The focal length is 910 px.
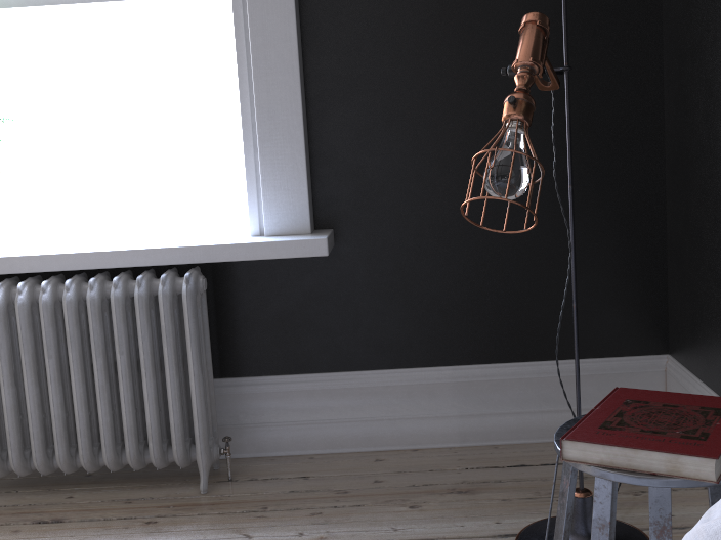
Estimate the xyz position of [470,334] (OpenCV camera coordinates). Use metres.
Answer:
(0.44, 0.26, 3.65)

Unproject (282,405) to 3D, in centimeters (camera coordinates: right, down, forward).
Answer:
(-32, 55, 371)

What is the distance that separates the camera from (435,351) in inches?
145

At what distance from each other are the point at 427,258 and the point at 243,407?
965 mm

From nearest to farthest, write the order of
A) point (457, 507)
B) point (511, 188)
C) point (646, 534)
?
1. point (511, 188)
2. point (646, 534)
3. point (457, 507)

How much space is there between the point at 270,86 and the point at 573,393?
1701 mm

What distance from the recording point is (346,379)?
369 centimetres

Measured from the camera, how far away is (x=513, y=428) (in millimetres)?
3662

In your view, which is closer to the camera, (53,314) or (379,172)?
(53,314)

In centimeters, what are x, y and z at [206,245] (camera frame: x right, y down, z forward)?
(-56, -9, 334)

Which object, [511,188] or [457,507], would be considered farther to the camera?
[457,507]

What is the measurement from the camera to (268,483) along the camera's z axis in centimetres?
344

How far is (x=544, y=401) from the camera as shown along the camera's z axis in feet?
12.0

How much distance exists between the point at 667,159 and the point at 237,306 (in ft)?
5.89

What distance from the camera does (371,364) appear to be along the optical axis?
3691 mm

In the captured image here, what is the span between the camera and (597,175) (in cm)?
354

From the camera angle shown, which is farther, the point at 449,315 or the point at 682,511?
the point at 449,315

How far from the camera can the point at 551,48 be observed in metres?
3.47

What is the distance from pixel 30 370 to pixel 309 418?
1088 millimetres

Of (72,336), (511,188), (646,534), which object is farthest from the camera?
(72,336)

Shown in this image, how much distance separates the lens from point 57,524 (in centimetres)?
321

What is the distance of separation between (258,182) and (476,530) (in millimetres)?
1517

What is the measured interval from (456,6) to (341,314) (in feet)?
4.23
